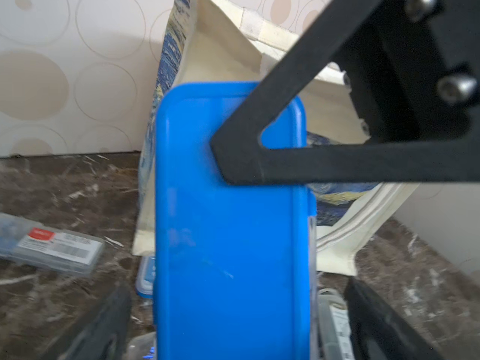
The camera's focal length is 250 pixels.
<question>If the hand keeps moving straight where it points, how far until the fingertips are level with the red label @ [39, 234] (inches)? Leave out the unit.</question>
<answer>6.1</answer>
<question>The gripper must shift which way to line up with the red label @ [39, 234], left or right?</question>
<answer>left</answer>
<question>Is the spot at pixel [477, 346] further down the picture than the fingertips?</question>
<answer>yes</answer>
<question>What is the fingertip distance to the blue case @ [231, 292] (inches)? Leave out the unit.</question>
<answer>0.8</answer>
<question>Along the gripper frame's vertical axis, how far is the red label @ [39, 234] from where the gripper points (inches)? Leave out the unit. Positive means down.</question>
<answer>4.8</answer>
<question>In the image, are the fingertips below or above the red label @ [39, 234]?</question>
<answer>below</answer>
